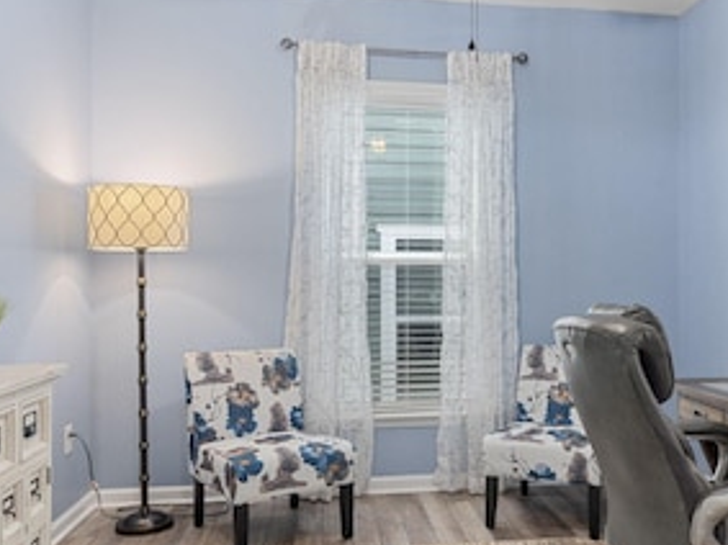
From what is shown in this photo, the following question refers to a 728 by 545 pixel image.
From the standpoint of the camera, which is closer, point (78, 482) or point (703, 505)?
point (703, 505)

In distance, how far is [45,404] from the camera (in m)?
2.47

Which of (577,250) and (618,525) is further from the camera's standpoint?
(577,250)

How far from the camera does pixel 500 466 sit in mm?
3648

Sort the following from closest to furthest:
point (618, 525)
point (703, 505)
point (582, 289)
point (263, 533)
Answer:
point (703, 505) < point (618, 525) < point (263, 533) < point (582, 289)

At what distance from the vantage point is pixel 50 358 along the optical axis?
3684 mm

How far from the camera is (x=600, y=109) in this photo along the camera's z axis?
4.48 meters

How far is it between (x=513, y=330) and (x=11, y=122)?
2.64 metres

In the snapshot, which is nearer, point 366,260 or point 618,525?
point 618,525

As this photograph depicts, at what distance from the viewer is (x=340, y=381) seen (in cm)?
427

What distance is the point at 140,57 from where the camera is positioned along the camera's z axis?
4.34 meters

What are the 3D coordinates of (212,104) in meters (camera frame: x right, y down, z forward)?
(-0.79, -0.90, 4.36)

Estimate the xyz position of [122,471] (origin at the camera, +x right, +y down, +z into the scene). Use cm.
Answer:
(-124, 106, 428)

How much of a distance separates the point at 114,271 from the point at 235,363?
2.93 ft

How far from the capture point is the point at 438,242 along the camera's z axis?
4.47 metres

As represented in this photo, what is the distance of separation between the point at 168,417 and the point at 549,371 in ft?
6.77

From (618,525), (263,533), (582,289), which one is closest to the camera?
(618,525)

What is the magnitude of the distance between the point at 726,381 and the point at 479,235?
1808 mm

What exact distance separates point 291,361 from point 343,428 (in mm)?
509

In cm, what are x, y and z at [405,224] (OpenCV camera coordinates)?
(26, -27, 445)

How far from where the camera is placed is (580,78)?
4.48 metres

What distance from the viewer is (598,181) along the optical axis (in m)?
4.48

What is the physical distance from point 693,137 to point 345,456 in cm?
270
